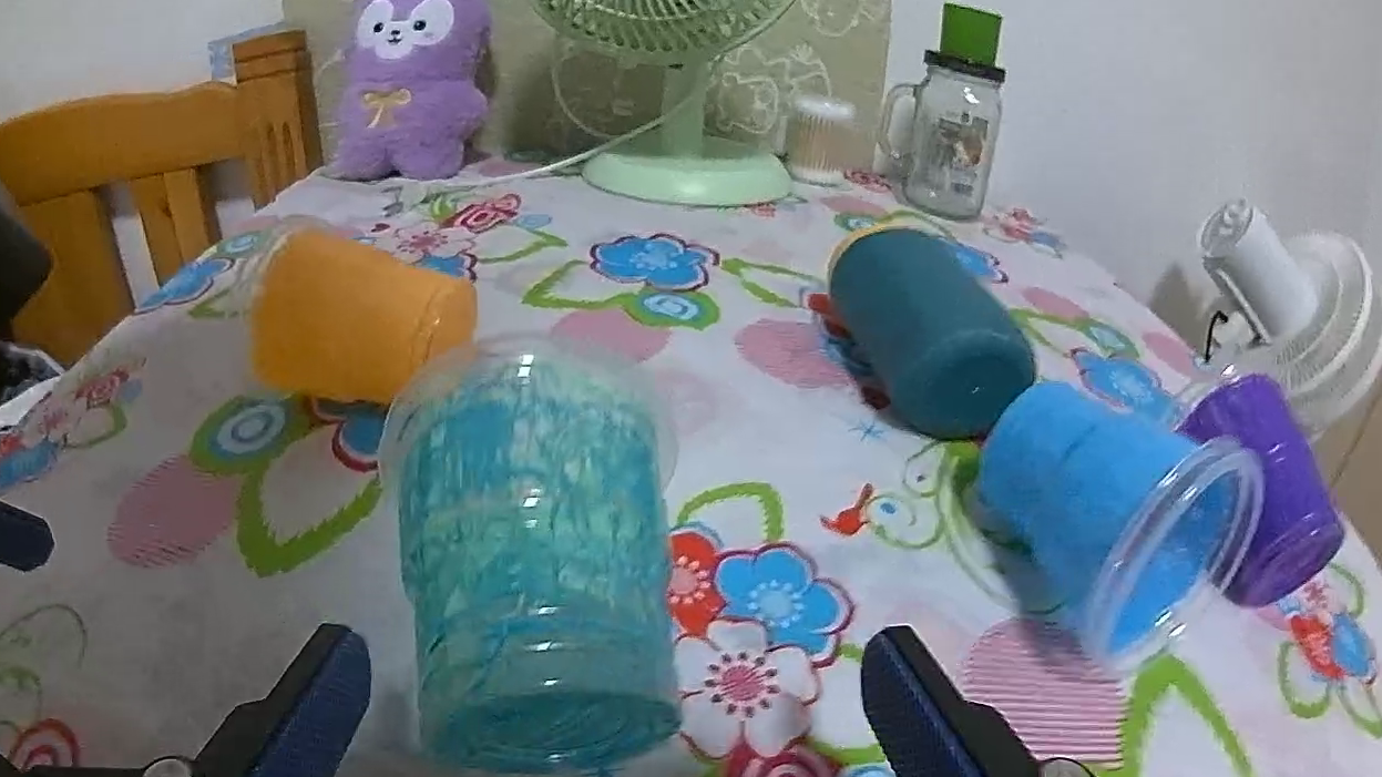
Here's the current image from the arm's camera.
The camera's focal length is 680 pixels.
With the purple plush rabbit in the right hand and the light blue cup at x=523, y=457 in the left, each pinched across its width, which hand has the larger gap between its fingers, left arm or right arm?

Right arm.

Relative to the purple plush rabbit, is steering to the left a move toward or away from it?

Toward.

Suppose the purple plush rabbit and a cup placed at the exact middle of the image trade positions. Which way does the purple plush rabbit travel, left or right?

Right.

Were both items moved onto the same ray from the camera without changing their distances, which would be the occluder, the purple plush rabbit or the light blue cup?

The light blue cup.

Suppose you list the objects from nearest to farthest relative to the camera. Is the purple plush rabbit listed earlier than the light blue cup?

No.

